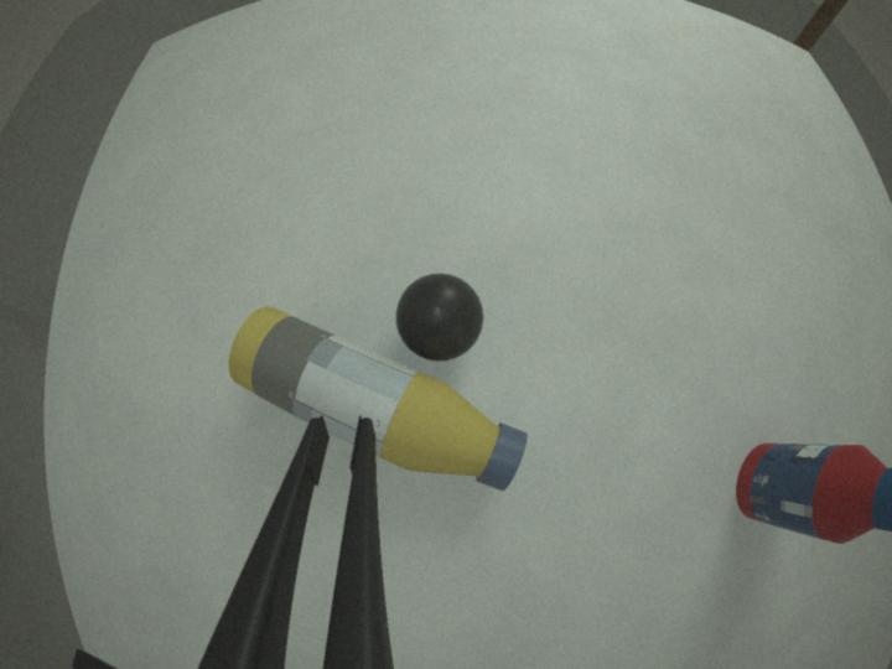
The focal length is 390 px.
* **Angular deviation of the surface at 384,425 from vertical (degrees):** 76
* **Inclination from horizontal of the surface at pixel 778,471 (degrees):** 90
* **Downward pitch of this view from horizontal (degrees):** 79
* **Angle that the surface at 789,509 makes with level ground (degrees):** 90
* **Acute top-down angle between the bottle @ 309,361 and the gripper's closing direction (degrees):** 25
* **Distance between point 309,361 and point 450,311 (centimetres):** 7
